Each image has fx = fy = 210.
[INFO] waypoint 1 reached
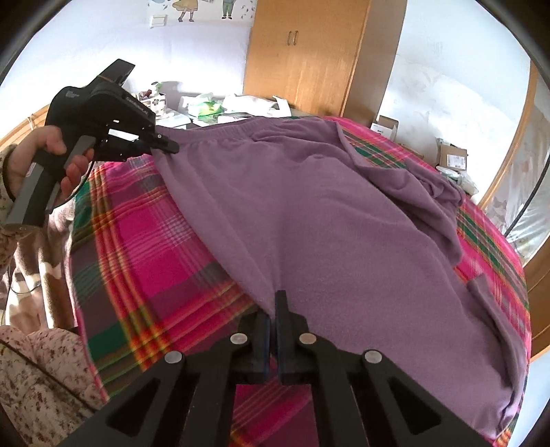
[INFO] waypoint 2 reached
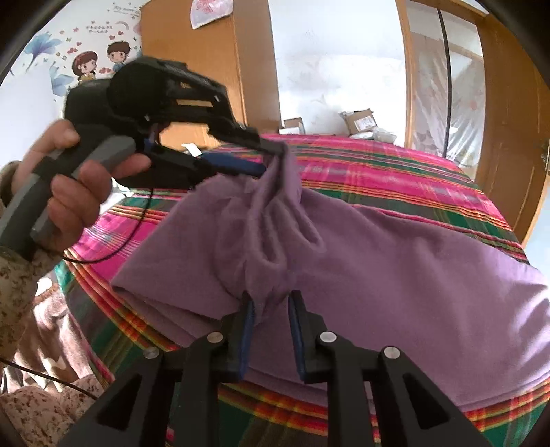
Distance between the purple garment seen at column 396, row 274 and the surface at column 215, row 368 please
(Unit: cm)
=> around 14.7 centimeters
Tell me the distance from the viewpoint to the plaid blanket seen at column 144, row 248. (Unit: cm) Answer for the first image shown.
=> around 17.7 centimeters
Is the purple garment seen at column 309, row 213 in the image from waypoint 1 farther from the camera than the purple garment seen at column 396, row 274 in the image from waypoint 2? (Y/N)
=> Y
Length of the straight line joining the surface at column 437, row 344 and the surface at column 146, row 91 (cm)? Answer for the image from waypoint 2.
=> around 25.9 centimeters
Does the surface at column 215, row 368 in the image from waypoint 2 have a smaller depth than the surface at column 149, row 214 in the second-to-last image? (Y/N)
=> Y
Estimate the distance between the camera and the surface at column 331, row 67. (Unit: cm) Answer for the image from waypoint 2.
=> around 107.8 centimeters
